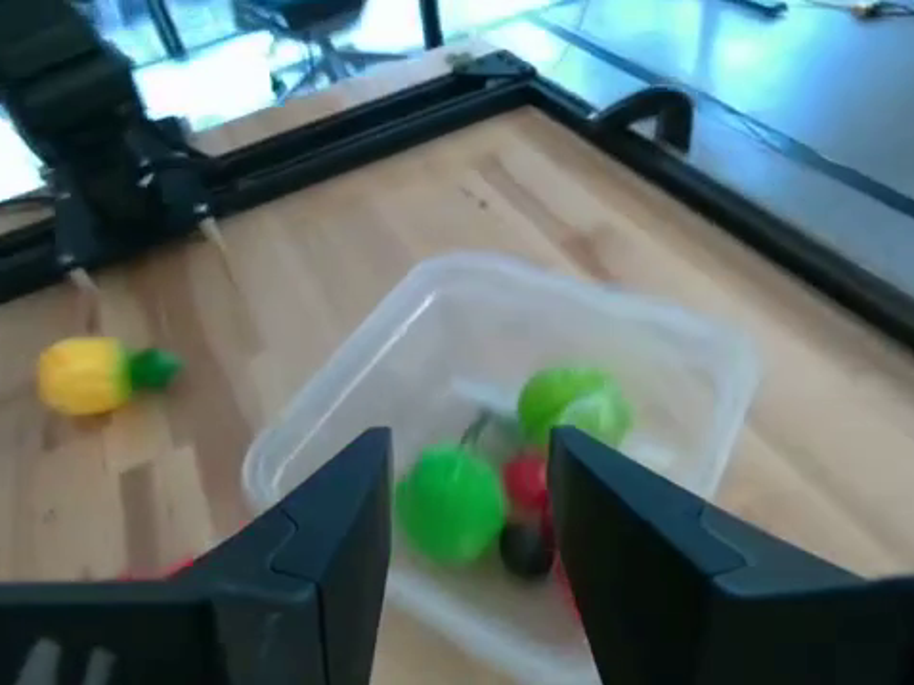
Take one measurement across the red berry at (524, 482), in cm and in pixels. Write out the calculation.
Actual size ~ 2.6 cm
Edges: (523, 452), (526, 509)
Size in pixels = sqrt((526 - 523)**2 + (509 - 452)**2) = 57 px
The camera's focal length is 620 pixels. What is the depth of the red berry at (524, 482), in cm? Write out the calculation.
Distance = focal length * actual size / size in pixels = 620 * 2.6 / 57 = 28.3 cm
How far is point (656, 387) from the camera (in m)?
0.339
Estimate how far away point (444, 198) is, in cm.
49.7
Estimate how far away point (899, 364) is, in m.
0.326
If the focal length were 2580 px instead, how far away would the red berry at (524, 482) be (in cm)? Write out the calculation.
Distance = focal length * actual size / size in pixels = 2580 * 2.6 / 57 = 117.7 cm
